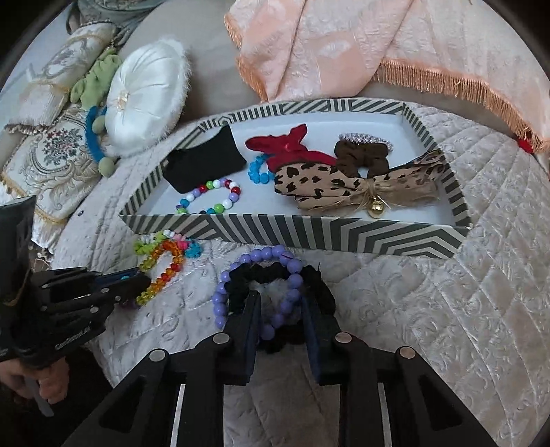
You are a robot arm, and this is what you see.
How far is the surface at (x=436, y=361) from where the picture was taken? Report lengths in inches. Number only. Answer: 3.2
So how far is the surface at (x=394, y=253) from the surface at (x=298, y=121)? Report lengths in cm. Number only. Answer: 24.3
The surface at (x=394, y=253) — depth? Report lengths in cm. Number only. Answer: 12.6
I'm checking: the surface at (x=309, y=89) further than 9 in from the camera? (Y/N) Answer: Y
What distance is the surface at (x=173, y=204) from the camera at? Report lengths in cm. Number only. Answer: 23.4
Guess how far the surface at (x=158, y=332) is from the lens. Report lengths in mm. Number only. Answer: 136
